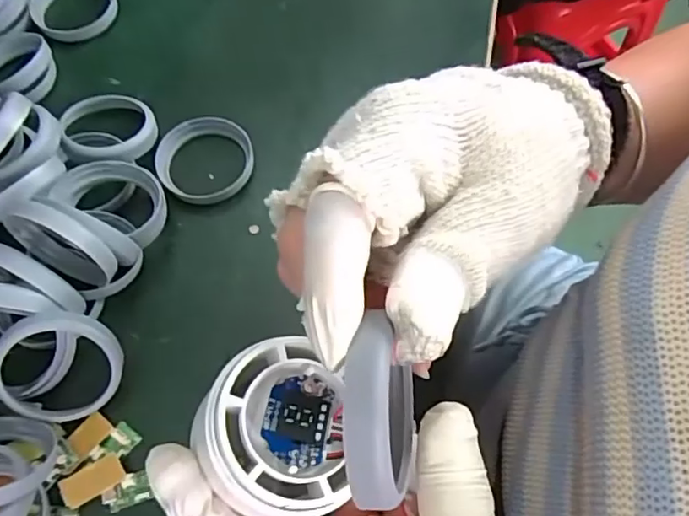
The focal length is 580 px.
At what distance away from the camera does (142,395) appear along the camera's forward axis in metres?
0.310

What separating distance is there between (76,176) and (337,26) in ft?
0.711

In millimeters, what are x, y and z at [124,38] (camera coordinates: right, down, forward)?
(-160, -160, 429)

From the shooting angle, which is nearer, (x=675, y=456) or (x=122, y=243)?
(x=675, y=456)

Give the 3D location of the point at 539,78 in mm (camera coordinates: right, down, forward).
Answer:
(72, -66, 217)

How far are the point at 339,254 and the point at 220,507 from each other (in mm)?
97

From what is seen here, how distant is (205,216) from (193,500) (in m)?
0.203

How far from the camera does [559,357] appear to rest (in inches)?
11.81

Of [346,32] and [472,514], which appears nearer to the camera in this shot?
[472,514]

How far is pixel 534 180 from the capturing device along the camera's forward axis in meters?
0.180

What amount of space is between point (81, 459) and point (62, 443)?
0.013m

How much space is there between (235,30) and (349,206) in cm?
31.2

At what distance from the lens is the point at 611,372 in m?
0.205

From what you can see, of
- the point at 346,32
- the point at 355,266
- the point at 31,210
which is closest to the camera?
the point at 355,266

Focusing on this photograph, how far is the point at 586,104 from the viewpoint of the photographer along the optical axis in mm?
212

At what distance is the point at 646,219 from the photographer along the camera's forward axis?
221mm

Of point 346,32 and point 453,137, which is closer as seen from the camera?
point 453,137

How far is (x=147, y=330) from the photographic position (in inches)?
12.75

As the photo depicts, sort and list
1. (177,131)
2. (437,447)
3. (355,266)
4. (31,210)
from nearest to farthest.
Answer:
(355,266) → (437,447) → (31,210) → (177,131)

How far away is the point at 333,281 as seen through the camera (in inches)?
6.15

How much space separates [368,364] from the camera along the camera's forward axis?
15.7cm

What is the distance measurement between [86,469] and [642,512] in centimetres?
24.8

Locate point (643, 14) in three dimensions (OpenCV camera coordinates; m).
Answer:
(0.486, -0.395, 0.962)
